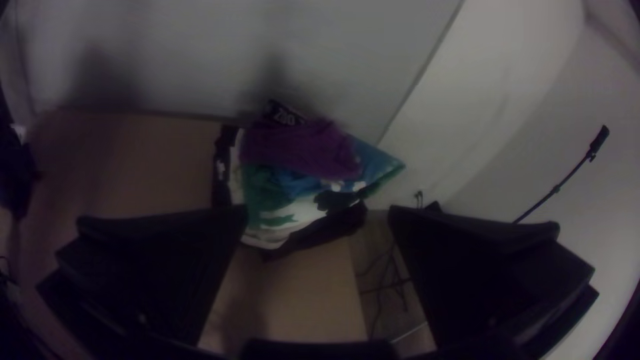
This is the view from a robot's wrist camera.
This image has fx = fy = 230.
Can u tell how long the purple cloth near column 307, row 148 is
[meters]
0.197 m.
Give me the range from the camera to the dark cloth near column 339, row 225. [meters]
0.435 m.
